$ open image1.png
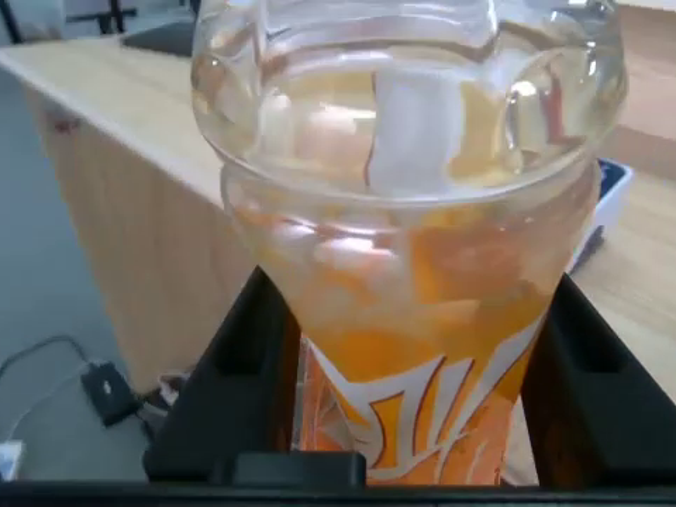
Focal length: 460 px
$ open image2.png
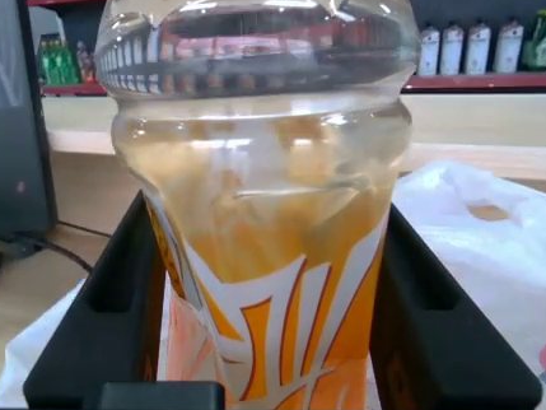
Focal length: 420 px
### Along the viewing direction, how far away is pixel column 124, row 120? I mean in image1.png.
586 mm.

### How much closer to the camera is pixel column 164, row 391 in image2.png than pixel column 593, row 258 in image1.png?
328 mm.

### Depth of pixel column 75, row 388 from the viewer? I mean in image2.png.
63 mm.

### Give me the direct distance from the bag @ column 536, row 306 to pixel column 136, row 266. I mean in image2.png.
195 mm.

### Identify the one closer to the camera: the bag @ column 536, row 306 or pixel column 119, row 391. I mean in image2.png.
Pixel column 119, row 391.

